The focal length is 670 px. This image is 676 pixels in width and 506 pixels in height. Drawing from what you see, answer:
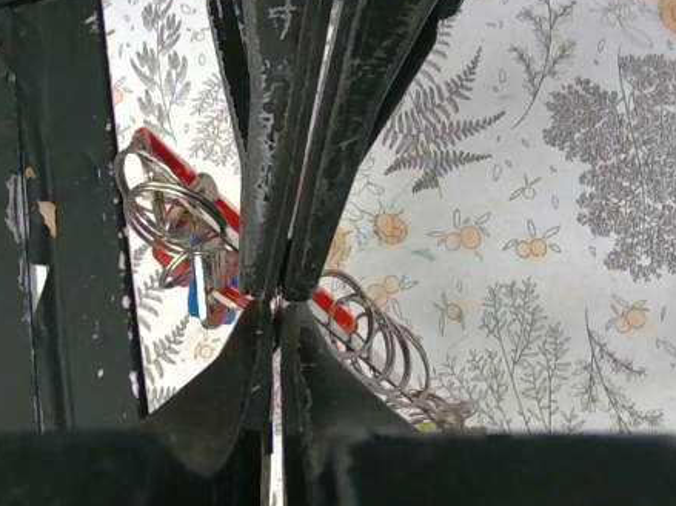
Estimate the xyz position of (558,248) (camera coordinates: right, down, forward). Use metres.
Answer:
(0.119, -0.003, 0.375)

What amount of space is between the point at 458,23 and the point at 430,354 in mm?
199

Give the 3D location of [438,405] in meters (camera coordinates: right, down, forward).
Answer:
(0.052, 0.080, 0.361)

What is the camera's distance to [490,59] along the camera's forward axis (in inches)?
15.77

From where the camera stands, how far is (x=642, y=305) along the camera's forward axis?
0.366 meters

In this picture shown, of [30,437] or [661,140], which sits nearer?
[30,437]

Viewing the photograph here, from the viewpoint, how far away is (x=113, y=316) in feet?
1.261

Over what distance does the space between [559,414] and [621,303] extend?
0.068m

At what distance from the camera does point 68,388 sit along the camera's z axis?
378 mm

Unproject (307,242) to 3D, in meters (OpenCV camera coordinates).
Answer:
(-0.006, -0.002, 0.124)

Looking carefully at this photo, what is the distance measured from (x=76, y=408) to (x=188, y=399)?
322 millimetres

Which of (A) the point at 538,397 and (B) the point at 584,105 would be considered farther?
(B) the point at 584,105

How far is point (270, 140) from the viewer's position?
0.380 feet

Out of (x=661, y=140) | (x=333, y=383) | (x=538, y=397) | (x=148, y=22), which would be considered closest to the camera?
(x=333, y=383)

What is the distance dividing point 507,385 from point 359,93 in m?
0.281

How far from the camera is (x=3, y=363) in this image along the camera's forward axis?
381mm

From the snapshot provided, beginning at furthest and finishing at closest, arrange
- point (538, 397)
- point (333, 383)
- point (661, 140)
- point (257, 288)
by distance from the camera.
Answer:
point (661, 140) > point (538, 397) > point (257, 288) > point (333, 383)

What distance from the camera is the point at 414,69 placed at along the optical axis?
0.385 ft

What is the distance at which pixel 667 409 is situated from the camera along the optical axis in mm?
354

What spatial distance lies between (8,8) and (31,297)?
7.98 inches

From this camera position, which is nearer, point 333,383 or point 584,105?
point 333,383

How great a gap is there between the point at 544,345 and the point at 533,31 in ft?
0.606

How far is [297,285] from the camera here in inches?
5.10
